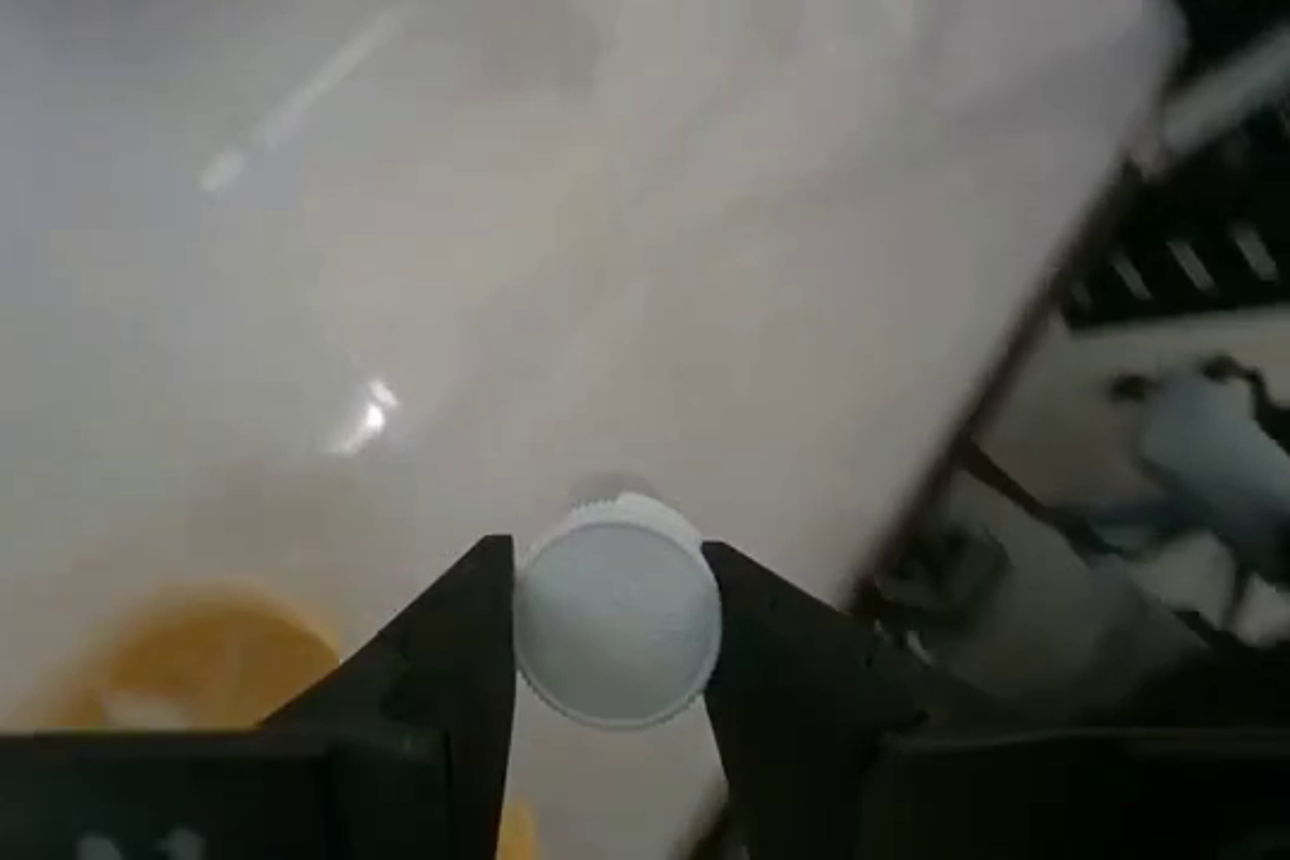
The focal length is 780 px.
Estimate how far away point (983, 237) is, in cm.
41.8
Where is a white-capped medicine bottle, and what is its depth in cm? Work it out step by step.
Position in the image: (619, 627)
Edges: (618, 495), (618, 729)
Size in pixels = 729 - 495 = 234 px
Real size ≈ 2.8 cm
Depth = focal length * real size / size in pixels = 780 * 2.8 / 234 = 9.3 cm
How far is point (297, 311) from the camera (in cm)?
28.0
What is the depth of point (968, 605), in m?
0.383
